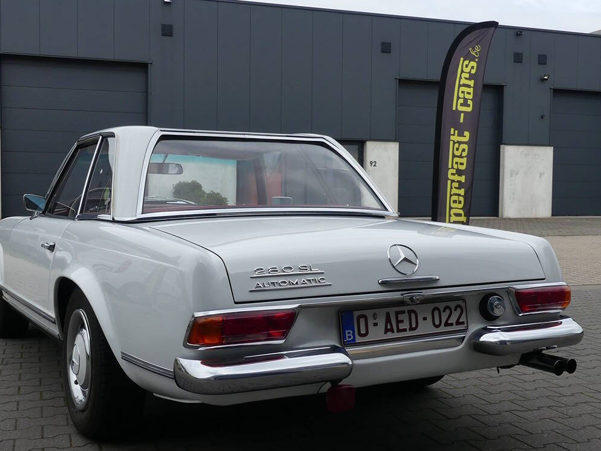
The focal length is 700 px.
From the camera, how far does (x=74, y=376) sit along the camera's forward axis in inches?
135

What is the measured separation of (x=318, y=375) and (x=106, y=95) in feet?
65.3

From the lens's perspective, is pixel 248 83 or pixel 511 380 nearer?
pixel 511 380

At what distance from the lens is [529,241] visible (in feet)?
10.6

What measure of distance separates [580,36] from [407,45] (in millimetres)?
7341

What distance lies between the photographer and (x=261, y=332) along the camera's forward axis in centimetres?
251

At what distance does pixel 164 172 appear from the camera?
3.53 m

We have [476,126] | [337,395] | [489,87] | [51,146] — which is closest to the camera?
[337,395]

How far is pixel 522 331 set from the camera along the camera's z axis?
3028mm

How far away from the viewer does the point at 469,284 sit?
9.67 feet

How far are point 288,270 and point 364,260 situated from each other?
13.2 inches

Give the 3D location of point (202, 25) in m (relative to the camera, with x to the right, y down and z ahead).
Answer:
(-3.01, -6.13, 21.44)

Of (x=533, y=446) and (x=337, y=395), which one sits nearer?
(x=337, y=395)

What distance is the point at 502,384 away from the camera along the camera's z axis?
14.8ft

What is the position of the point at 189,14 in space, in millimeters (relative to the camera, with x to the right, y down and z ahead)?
(-3398, -6440, 21335)

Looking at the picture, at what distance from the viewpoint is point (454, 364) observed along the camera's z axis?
2.93 meters

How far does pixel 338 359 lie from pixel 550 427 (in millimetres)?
1686

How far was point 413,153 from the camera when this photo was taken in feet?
80.6

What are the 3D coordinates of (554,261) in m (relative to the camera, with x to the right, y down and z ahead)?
(1.16, 0.16, 3.24)

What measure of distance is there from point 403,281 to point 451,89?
7.48 metres

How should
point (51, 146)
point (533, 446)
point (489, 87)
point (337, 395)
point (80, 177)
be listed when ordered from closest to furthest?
point (337, 395) < point (533, 446) < point (80, 177) < point (51, 146) < point (489, 87)

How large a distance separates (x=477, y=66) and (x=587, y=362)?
18.8 ft
